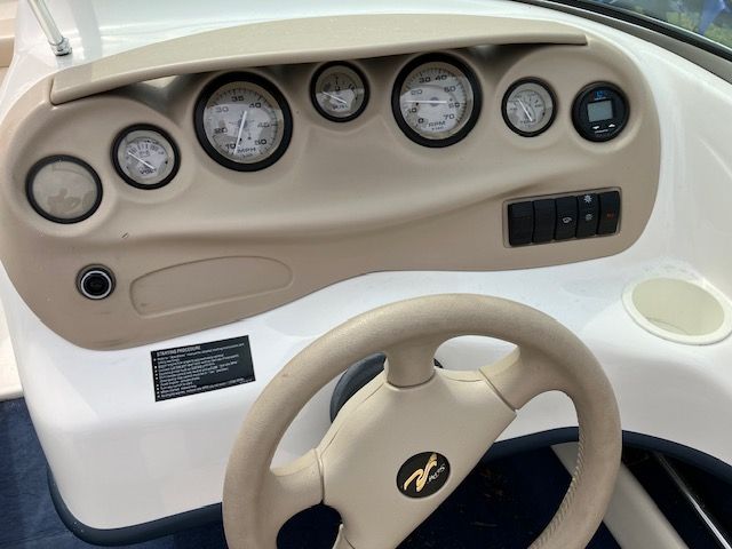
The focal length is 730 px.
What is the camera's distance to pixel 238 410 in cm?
99

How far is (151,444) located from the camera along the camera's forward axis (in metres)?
0.97

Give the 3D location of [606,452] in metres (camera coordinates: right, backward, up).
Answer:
(0.26, -0.78, -0.19)

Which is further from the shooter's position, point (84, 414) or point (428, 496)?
point (84, 414)

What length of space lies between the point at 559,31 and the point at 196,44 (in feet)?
1.69

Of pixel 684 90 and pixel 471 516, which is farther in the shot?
pixel 471 516

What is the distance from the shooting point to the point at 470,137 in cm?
108

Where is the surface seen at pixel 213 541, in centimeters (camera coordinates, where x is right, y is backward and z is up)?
(-31, -150, -55)

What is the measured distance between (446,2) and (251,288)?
68cm

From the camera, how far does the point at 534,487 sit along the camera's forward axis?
159 cm

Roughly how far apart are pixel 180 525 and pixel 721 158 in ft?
3.16

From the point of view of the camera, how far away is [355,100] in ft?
3.35

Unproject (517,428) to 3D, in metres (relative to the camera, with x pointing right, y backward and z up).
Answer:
(0.23, -1.09, -0.23)

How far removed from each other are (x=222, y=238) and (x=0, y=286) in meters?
0.34

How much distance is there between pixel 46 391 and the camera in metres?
0.97

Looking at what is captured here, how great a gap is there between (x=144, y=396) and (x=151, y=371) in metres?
0.04

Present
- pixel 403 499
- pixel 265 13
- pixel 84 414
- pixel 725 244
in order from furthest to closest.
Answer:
pixel 265 13
pixel 725 244
pixel 84 414
pixel 403 499

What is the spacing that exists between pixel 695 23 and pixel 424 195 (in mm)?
605

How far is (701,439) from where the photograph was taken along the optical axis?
1067mm

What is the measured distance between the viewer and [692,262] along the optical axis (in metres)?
1.17

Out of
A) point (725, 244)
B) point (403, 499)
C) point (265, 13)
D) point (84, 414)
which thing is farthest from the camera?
point (265, 13)

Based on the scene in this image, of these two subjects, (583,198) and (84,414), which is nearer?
(84,414)

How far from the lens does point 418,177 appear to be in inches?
42.0
